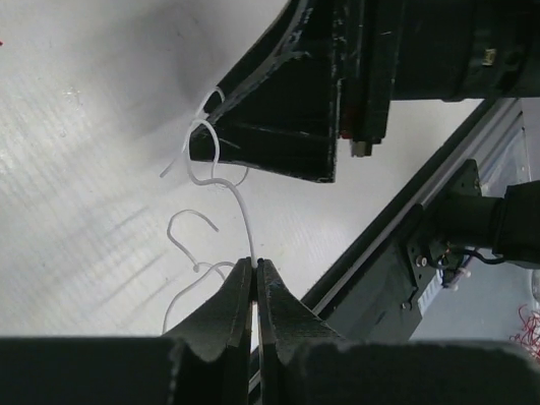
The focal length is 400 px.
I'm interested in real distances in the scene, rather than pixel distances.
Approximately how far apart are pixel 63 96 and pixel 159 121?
0.056 meters

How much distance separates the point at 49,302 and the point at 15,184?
0.066 m

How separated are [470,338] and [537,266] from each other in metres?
0.237

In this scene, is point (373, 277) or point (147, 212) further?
point (373, 277)

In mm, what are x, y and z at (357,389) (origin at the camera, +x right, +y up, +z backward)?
(7, -15, -30)

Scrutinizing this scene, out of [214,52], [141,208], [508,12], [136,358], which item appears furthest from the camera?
[214,52]

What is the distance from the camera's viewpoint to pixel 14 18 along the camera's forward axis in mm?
194

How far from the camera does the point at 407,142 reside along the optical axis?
44.6 cm

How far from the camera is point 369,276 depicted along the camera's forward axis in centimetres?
41.2

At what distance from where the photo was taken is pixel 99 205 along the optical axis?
0.227 metres

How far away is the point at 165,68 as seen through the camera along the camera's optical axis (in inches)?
9.81

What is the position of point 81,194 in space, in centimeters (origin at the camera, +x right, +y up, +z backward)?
(-10.5, 0.4, -22.0)

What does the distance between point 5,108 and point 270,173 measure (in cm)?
17.9

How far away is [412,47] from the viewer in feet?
0.578

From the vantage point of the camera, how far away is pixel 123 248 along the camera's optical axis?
0.238 m

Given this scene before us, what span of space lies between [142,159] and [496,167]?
0.565 meters

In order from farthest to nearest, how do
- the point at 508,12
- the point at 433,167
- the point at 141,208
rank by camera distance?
the point at 433,167 > the point at 141,208 > the point at 508,12

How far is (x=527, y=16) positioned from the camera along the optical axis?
0.558ft

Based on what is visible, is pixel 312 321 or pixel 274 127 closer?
pixel 312 321

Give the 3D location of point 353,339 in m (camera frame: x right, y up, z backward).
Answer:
(0.084, -0.139, -0.400)

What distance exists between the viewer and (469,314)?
0.597 m

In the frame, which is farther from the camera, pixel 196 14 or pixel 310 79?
pixel 196 14

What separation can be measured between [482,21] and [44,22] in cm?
20.7
